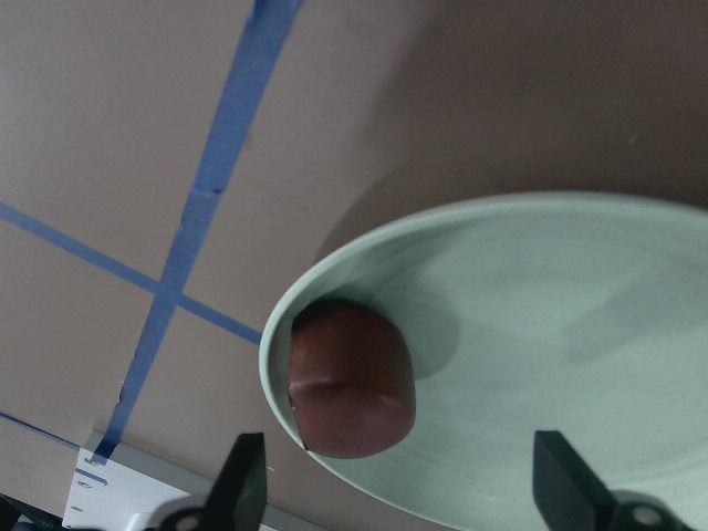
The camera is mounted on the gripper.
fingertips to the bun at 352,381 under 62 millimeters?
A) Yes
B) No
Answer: A
